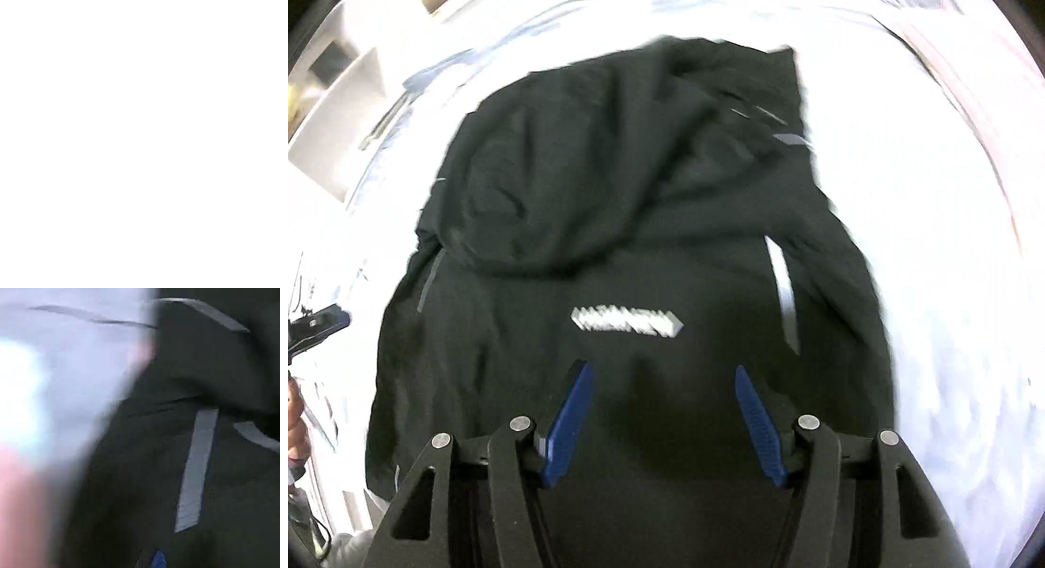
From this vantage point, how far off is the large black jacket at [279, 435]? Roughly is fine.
10 inches
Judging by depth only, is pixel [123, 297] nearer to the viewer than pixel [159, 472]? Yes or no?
no
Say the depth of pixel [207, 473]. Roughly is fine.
10 inches
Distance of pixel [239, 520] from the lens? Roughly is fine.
9 inches
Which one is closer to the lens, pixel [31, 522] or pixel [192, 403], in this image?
pixel [31, 522]
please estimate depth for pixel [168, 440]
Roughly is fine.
10 inches
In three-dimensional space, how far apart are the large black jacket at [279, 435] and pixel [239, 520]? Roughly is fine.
3 inches
